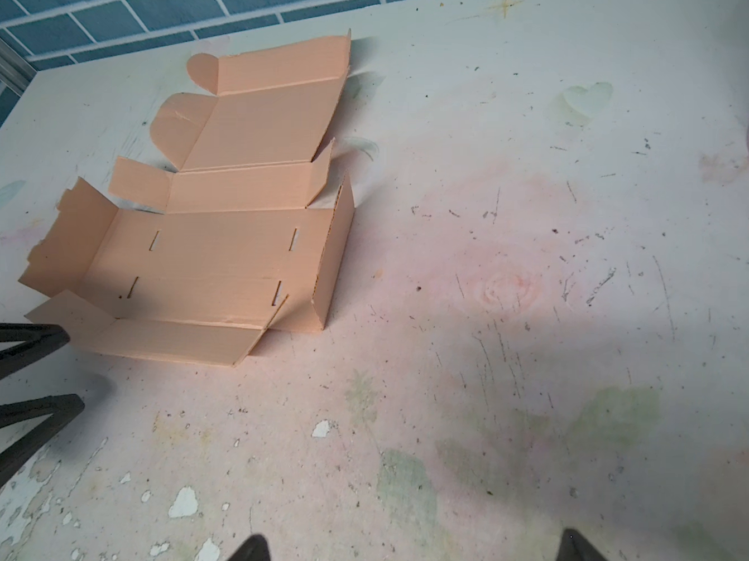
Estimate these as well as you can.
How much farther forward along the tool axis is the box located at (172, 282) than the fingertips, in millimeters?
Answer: Approximately 248 millimeters.
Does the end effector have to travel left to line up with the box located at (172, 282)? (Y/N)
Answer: Y
